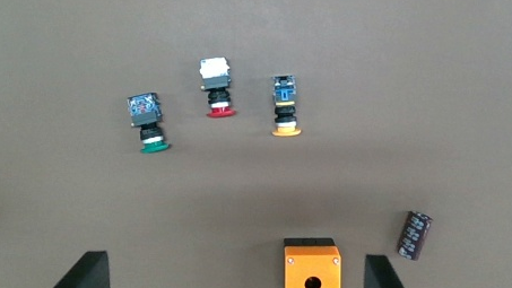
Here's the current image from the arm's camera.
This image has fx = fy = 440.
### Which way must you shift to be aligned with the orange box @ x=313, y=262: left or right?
right

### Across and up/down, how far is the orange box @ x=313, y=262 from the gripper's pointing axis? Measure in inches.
2.8 to the right, 7.4 down

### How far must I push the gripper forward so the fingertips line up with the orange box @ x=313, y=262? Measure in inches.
15.0

